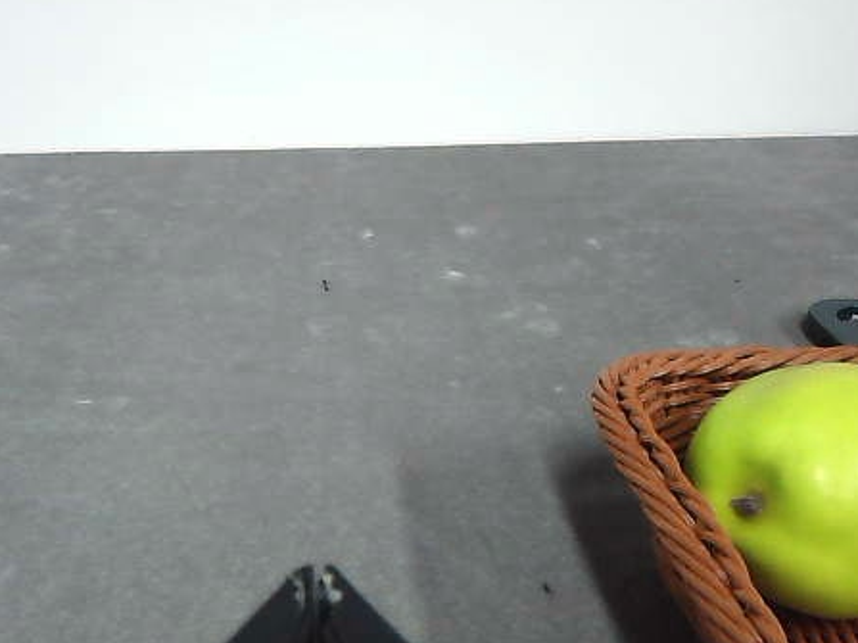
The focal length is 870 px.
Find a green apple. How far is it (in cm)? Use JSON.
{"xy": [818, 486], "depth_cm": 22.6}
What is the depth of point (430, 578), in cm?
29.9
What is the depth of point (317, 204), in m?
0.615
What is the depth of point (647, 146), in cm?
71.1
